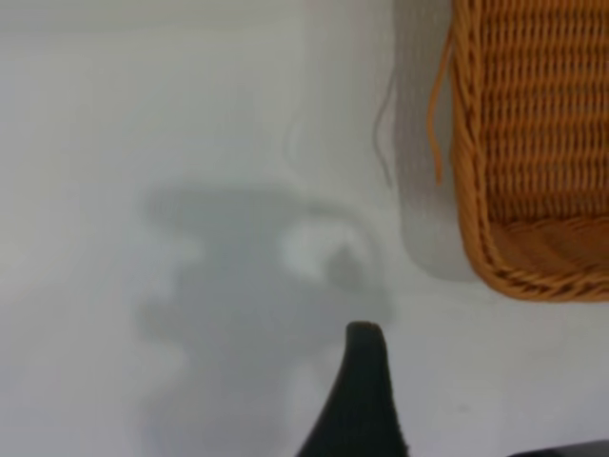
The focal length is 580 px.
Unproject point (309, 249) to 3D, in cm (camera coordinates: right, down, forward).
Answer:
(-0.1, 1.0, 38.6)

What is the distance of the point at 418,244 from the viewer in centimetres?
39.2

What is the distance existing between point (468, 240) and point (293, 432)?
0.179 meters

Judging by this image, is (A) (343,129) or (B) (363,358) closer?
(B) (363,358)

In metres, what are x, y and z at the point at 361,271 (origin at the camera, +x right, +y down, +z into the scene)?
(0.034, 0.024, 0.389)

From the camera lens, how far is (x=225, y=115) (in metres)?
0.379

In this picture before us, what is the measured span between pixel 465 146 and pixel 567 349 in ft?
0.609

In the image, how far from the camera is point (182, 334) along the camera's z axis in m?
0.379

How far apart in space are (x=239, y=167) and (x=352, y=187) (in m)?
0.076

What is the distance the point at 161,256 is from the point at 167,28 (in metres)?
0.146

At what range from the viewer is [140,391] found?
0.377 metres

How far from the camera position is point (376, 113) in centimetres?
38.8

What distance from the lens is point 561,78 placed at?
385mm

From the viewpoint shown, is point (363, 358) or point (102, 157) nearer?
point (363, 358)

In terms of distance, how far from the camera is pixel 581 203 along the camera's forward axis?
388mm

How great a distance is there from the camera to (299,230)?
0.385 metres

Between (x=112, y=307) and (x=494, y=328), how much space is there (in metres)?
0.253

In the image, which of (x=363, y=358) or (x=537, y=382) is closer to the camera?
(x=363, y=358)

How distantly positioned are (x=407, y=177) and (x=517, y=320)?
12.3 centimetres

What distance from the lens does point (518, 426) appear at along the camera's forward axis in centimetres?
40.0

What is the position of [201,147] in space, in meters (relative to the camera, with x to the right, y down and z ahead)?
(-0.071, -0.057, 0.378)
